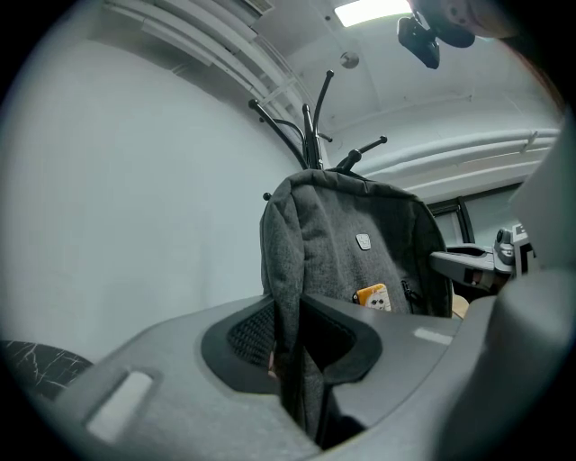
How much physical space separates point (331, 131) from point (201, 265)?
229.3 centimetres

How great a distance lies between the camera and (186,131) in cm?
67.9

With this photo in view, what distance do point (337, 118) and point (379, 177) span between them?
134.3cm

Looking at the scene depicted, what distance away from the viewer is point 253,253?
3.278ft

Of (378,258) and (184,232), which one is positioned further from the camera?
(184,232)

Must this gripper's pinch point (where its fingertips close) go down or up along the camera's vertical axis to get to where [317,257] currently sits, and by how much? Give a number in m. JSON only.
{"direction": "up", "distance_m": 0.026}

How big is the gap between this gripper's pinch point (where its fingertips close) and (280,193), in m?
0.09

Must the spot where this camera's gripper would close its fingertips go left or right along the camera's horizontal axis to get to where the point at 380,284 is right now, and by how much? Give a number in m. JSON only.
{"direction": "right", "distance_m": 0.097}

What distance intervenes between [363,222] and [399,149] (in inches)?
70.26

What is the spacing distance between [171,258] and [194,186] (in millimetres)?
439

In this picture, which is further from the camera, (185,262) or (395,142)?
(395,142)

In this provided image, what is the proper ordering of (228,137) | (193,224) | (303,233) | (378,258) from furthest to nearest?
(228,137)
(193,224)
(378,258)
(303,233)

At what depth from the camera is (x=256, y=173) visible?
119.4cm

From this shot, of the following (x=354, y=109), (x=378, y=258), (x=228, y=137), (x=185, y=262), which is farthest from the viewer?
(x=354, y=109)

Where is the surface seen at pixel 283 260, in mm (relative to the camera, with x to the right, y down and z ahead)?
(-2, 24, 103)

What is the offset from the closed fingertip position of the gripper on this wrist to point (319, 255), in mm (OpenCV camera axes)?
(22, -29, 14)

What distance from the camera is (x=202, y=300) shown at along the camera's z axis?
632mm

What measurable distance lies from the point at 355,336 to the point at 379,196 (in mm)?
193

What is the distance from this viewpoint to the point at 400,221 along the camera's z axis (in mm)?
169

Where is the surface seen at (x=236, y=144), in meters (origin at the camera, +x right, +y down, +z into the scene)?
(-0.445, -0.742, 1.038)

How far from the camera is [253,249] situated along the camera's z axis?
3.298 feet

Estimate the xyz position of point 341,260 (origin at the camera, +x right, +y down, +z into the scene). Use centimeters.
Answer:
(5.8, 3.4, 13.7)

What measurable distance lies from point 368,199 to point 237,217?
900 millimetres

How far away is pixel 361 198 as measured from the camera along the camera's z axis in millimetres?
176

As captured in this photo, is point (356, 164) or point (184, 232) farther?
point (356, 164)

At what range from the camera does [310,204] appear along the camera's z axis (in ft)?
0.45

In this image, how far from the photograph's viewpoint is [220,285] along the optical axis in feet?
2.41
